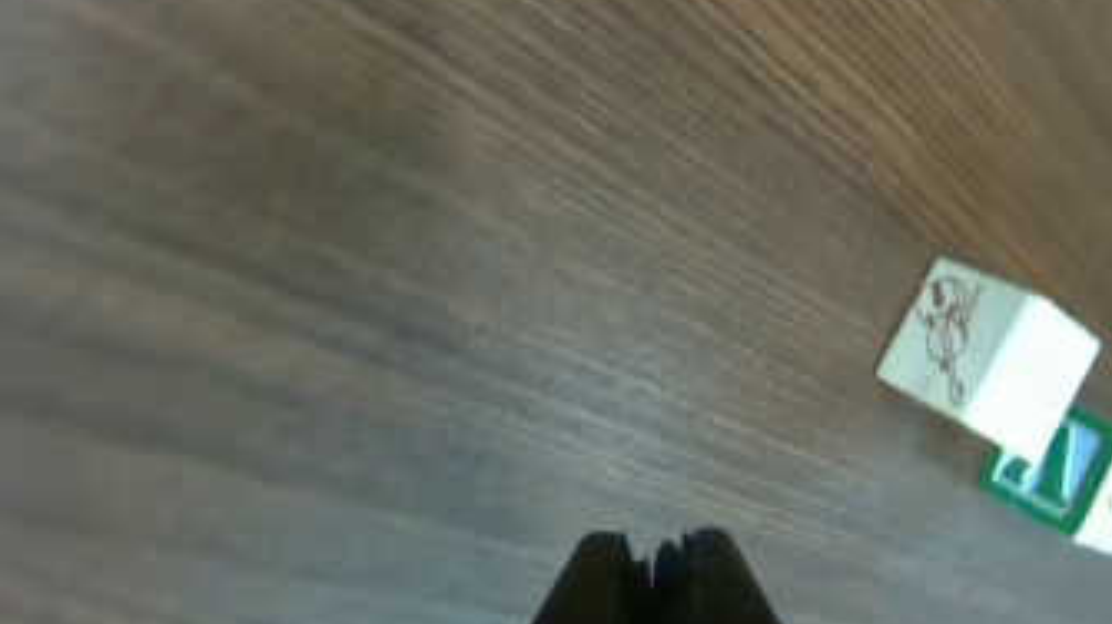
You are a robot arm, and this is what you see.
In this image, the depth of the pale wooden cube near x=987, y=356 is roughly 218 millimetres.
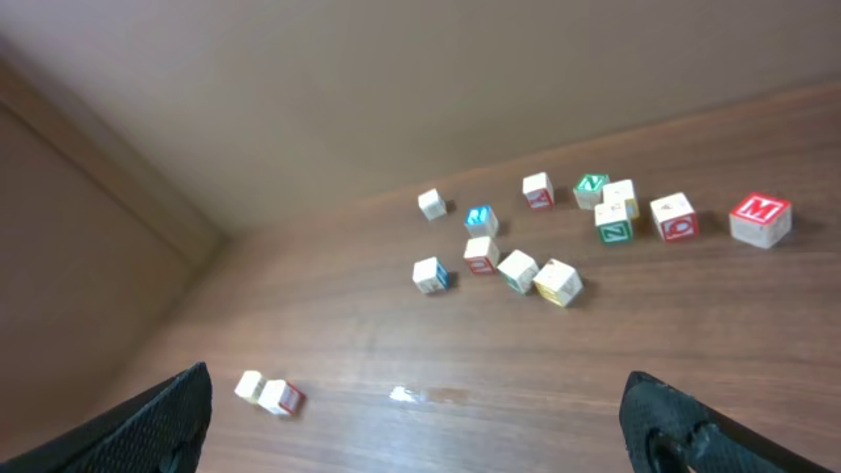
In this image, the depth of the pale wooden cube near x=559, y=284 is roughly 403 millimetres.
